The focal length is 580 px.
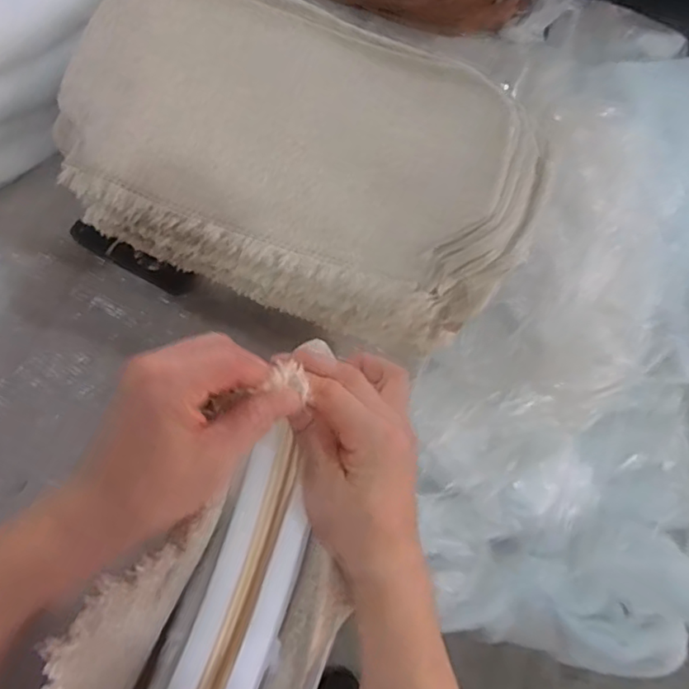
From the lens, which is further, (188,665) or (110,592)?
(188,665)

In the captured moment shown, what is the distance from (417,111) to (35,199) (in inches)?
19.12

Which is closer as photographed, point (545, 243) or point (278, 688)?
point (278, 688)

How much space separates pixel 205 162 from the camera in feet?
1.790

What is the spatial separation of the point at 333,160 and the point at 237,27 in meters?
0.194

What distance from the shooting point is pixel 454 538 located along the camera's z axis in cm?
82.4

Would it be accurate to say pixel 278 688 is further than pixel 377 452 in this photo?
Yes

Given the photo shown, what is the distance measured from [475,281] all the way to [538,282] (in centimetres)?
20.8

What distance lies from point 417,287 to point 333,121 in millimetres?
204

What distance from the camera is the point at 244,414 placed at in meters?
0.334

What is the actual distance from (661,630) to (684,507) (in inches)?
6.67

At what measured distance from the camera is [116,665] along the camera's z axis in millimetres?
369

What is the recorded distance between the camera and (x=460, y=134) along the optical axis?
57.1 cm

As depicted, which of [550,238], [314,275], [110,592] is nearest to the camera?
[110,592]

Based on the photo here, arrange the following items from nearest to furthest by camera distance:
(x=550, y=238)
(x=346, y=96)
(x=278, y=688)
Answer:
(x=278, y=688)
(x=346, y=96)
(x=550, y=238)

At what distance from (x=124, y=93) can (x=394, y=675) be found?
1.753ft

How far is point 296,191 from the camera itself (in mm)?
555

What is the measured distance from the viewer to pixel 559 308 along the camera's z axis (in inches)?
28.09

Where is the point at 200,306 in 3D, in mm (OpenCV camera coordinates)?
(-172, -49, 660)

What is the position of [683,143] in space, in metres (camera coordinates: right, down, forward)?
(0.515, -0.319, 0.930)

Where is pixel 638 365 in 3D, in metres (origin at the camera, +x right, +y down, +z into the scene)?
(0.348, 0.015, 0.761)

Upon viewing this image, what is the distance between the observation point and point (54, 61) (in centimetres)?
59.8

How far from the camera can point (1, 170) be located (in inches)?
25.56
